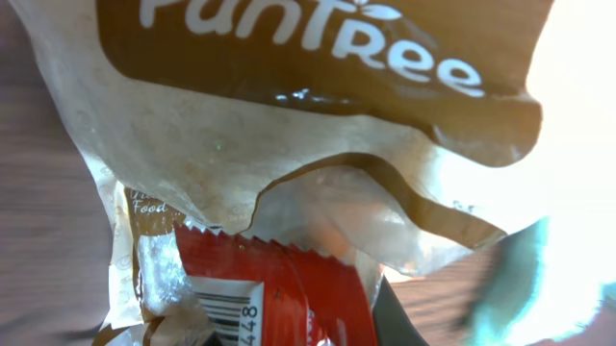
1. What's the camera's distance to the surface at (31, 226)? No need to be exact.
approx. 10 centimetres
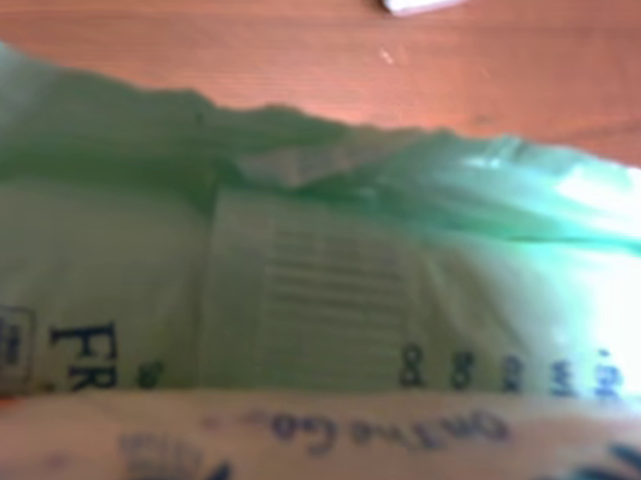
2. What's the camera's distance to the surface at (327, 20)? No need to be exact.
approx. 44 centimetres
